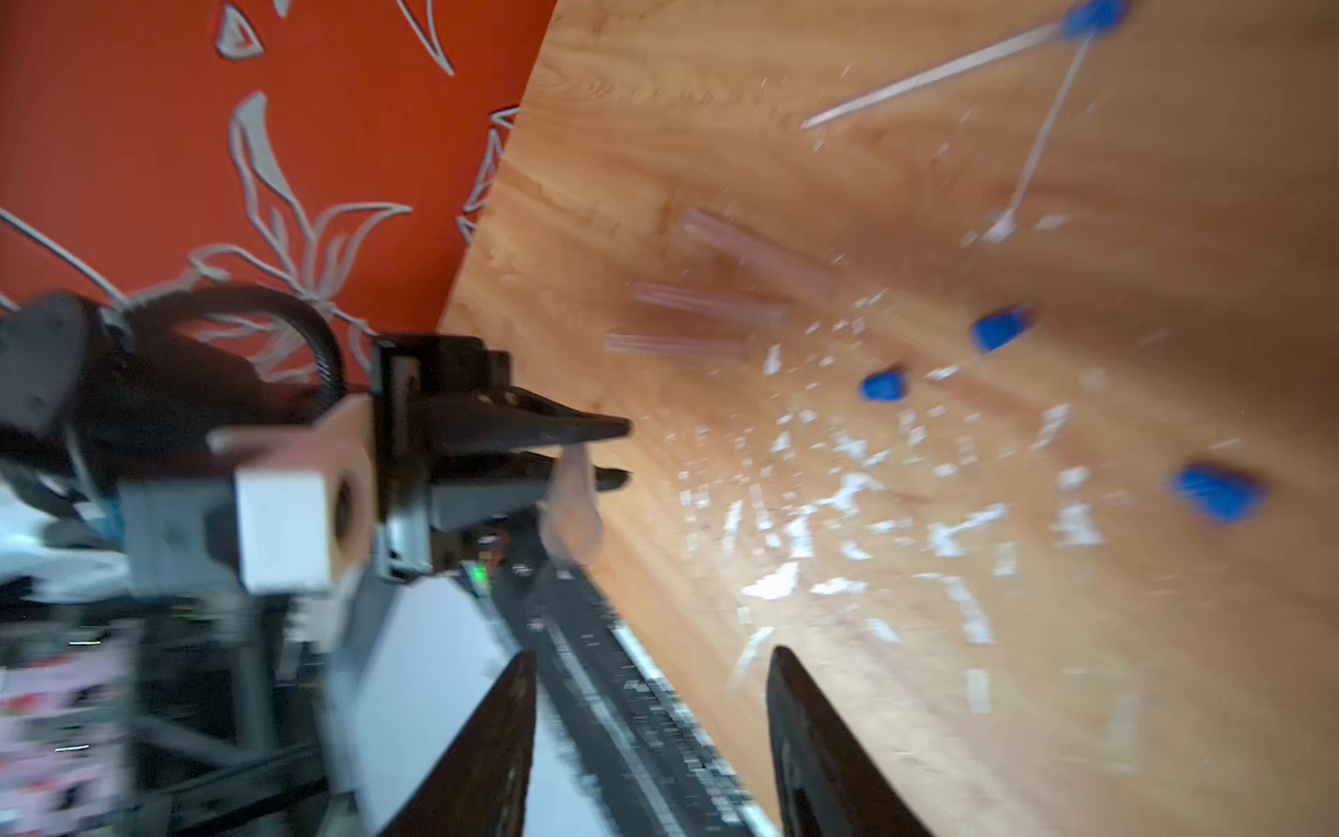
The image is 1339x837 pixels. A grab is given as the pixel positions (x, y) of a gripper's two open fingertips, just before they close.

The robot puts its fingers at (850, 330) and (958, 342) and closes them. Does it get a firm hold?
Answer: No

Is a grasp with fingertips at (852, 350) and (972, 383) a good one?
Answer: No

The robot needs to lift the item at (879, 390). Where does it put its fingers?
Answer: [[843, 389], [928, 386]]

